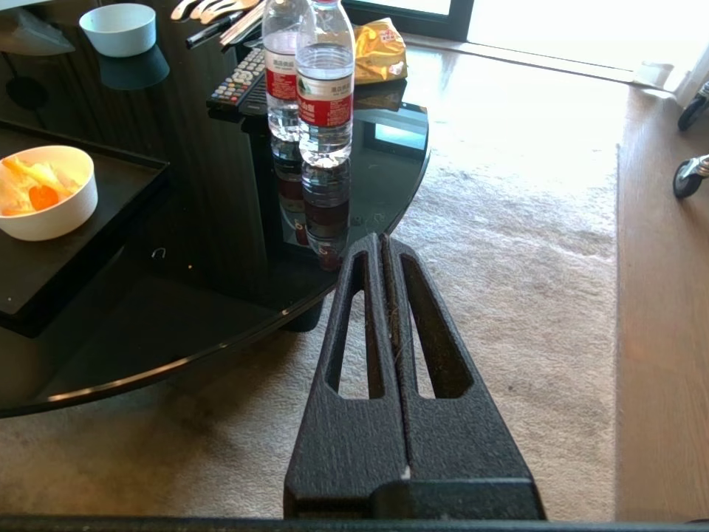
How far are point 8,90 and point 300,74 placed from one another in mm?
495

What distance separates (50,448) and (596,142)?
1.54 metres

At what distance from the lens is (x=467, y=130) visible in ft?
4.76

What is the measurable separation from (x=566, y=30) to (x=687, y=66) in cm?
46.3

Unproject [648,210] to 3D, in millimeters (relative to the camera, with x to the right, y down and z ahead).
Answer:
(757, -142, 1230)

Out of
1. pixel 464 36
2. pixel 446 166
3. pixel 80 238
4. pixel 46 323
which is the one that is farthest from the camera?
pixel 464 36

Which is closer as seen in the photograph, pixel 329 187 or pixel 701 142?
pixel 329 187

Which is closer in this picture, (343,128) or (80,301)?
(80,301)

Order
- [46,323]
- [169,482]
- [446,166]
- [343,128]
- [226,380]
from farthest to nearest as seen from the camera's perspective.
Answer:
[446,166] > [226,380] > [169,482] > [343,128] > [46,323]

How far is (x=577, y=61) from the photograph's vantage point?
71.01 inches

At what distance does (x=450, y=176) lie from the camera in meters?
1.31

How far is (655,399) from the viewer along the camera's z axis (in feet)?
2.87

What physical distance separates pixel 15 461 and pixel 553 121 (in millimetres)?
1586

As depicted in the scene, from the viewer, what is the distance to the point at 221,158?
1.949ft

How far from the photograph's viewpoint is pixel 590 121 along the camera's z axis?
1.50 m

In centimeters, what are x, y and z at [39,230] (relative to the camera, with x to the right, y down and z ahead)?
(-32.1, -3.6, 46.9)

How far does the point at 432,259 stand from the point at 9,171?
2.692 feet

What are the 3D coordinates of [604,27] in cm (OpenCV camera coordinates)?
(95.3, -91.0, 181.7)

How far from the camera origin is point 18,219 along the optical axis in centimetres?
44.9

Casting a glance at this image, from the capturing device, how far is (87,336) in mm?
409

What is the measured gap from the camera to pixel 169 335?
1.349 feet

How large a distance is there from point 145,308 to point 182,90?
417 mm

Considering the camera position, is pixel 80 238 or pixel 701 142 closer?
pixel 80 238
